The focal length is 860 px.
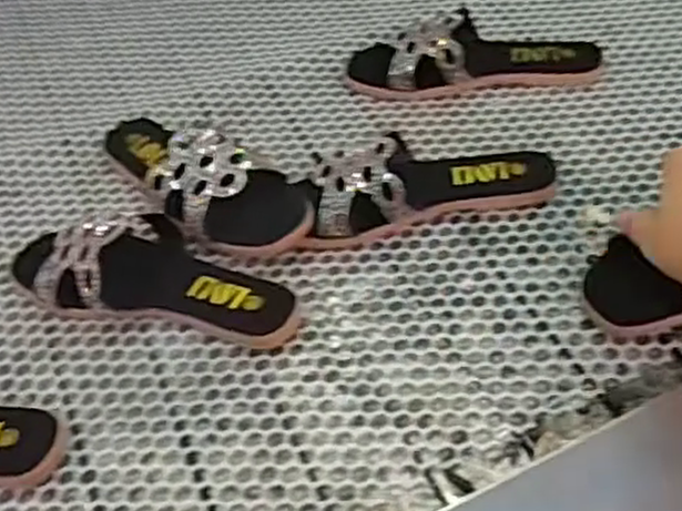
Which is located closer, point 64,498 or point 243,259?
point 64,498

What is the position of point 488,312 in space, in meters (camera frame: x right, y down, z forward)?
(0.108, 0.041, 0.627)

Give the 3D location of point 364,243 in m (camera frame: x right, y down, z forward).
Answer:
(0.019, -0.010, 0.693)

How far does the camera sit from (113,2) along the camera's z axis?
39.18 inches

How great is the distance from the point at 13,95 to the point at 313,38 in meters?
0.311

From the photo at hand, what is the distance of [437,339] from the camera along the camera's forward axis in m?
0.616

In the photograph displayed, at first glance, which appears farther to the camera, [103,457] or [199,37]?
[199,37]

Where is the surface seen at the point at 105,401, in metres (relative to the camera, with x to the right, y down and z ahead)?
(-0.167, 0.104, 0.619)

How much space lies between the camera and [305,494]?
0.544 meters

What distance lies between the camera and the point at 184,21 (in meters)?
0.957

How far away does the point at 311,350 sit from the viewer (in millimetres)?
623

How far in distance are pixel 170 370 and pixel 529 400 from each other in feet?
0.842

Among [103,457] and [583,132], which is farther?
[583,132]

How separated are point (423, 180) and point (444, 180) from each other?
17mm

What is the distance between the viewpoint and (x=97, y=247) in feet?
2.092

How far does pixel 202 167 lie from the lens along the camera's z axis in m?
0.678

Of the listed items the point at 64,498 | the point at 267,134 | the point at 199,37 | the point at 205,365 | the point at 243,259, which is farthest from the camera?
the point at 199,37

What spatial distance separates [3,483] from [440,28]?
53.3 cm

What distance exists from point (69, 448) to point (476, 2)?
2.016 ft

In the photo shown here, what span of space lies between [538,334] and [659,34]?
0.406 metres

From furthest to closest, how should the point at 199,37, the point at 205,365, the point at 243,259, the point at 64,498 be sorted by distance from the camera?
1. the point at 199,37
2. the point at 243,259
3. the point at 205,365
4. the point at 64,498

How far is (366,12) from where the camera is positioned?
0.940 meters

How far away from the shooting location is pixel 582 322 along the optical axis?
0.610 metres
